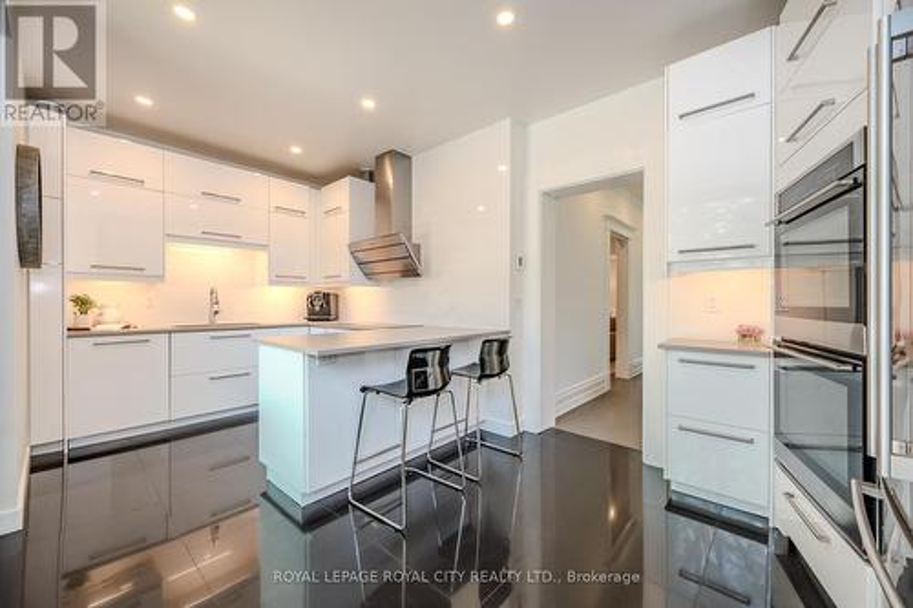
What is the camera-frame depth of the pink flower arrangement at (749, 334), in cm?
221.5
